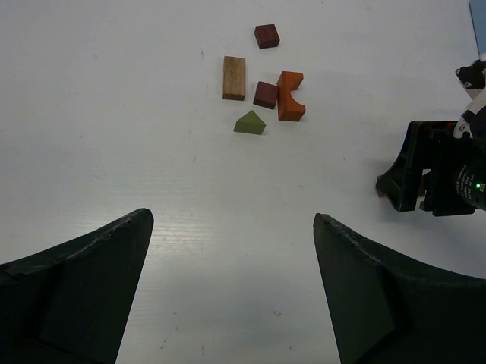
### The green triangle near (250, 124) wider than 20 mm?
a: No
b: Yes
b

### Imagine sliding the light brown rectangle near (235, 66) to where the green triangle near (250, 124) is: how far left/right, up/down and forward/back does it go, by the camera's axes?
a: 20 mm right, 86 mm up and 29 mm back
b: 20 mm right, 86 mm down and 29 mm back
b

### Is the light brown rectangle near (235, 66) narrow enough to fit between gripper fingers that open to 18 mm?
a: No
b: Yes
a

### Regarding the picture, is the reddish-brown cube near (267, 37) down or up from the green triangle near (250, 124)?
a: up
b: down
a

